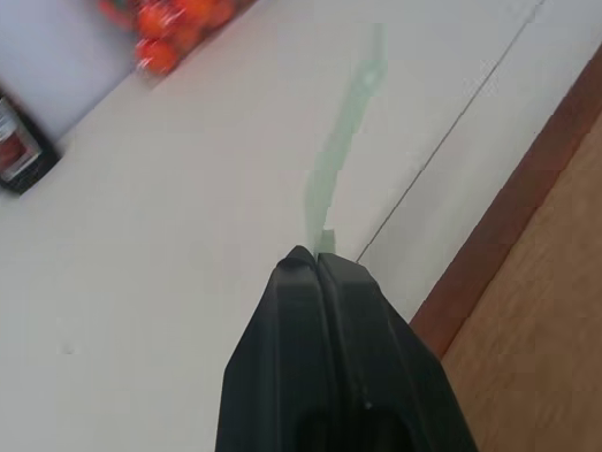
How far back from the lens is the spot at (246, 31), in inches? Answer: 18.2
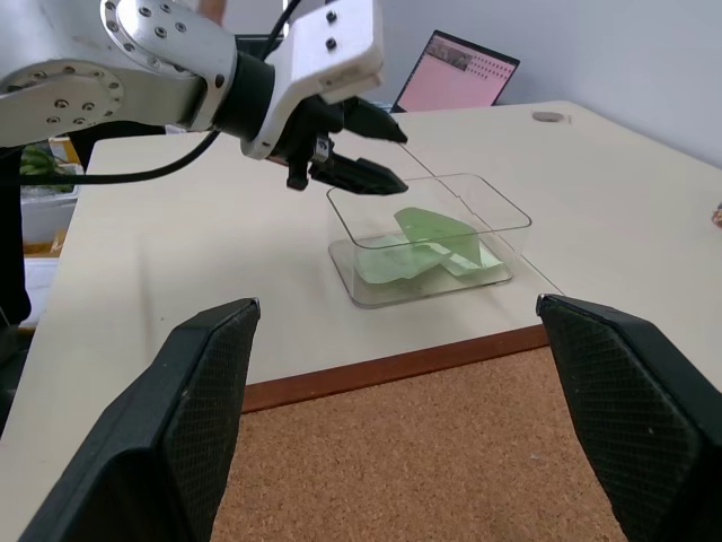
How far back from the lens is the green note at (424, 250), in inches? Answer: 14.2
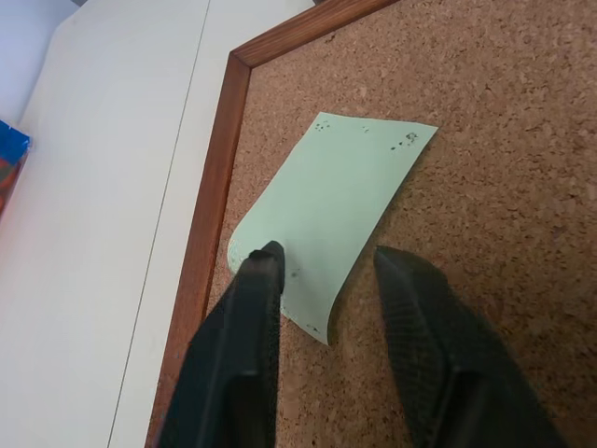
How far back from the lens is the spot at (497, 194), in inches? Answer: 3.6
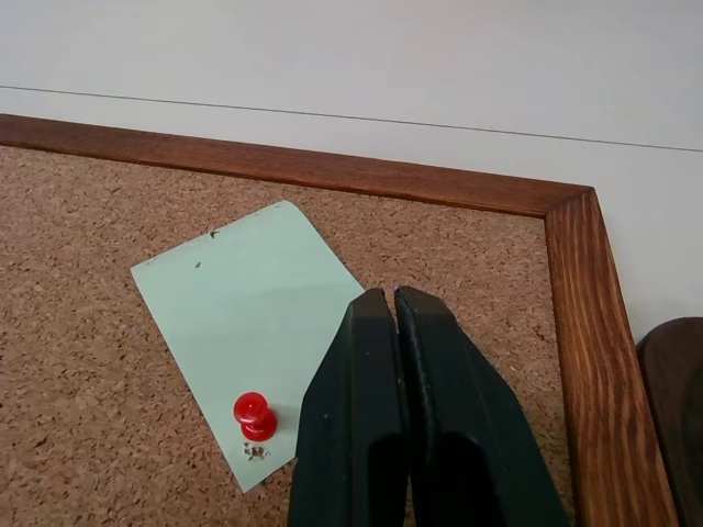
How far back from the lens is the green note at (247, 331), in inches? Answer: 4.4
